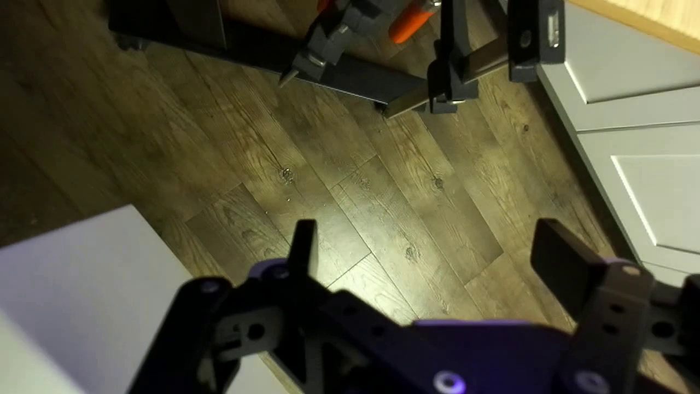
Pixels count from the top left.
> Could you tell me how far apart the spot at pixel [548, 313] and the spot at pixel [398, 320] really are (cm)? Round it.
About 44 cm.
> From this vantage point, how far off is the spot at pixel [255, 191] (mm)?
About 890 mm.
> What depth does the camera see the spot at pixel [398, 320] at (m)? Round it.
About 1.00 m.
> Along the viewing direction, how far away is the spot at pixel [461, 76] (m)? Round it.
About 0.29 m.
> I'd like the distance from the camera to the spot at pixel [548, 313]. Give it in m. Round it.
About 1.12 m.
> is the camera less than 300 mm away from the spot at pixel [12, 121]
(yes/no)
No.
